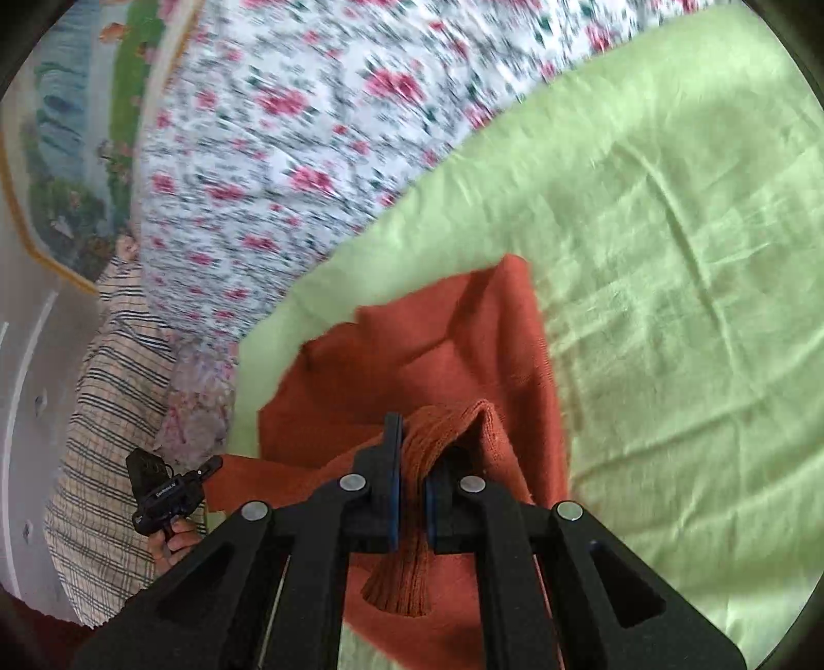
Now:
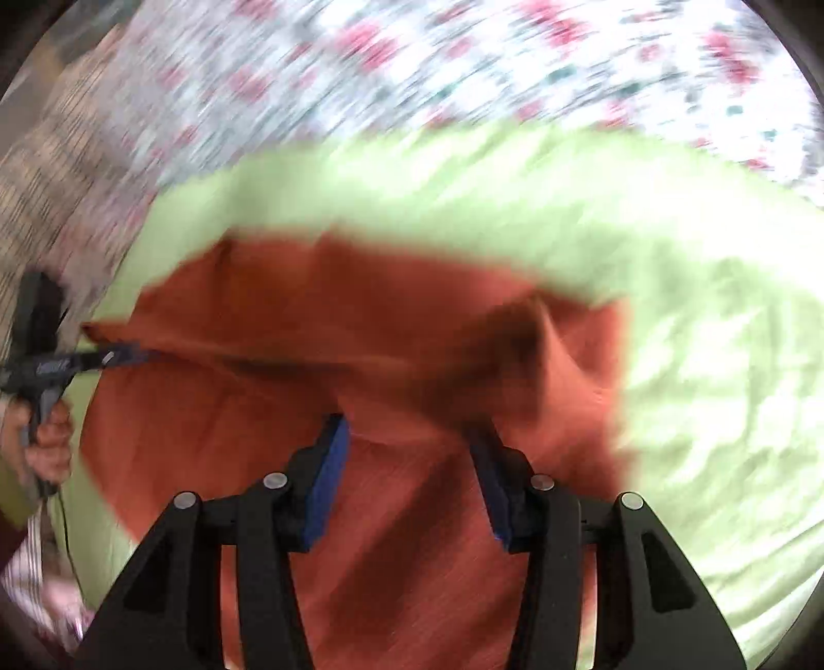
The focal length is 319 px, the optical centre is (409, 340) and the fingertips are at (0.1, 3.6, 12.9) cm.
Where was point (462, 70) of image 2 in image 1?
[376, 159]
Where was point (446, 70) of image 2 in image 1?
[367, 164]
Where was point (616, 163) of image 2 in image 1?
[495, 149]
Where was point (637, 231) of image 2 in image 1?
[531, 186]
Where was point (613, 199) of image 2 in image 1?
[507, 175]
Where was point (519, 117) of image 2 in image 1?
[429, 164]
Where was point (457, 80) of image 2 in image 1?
[378, 167]
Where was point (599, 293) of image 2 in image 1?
[506, 258]
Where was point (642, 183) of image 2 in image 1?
[520, 147]
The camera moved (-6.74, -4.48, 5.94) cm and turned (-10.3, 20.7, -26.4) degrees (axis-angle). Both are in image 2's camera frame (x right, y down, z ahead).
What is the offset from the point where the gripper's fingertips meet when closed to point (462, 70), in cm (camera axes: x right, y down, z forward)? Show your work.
Match in image 1: (376, 159)
Lens distortion: too large to triangulate
Estimated depth ≈ 16.6 cm
Right of the camera ≈ 3.8 cm
Down from the camera ≈ -19.5 cm
From the fingertips = (right, down, depth) - fingertips = (3.8, -19.5, 16.6) - (0.1, 3.6, 12.9) = (3.7, -23.1, 3.7) cm
Is that point where the fingertips would close? no
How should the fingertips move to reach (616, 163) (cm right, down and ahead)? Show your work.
Match in image 1: (495, 149)
Lens distortion: too large to triangulate
Estimated depth ≈ 14.6 cm
Right of the camera ≈ 13.0 cm
Down from the camera ≈ -11.1 cm
From the fingertips = (right, down, depth) - fingertips = (13.0, -11.1, 14.6) - (0.1, 3.6, 12.9) = (12.9, -14.7, 1.7) cm
Is that point where the fingertips would close? no
